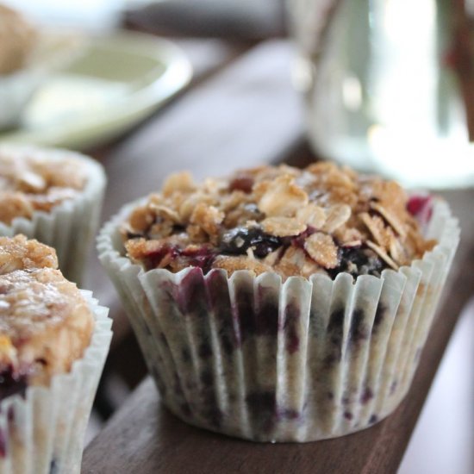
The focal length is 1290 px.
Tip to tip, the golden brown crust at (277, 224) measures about 6.1 cm.
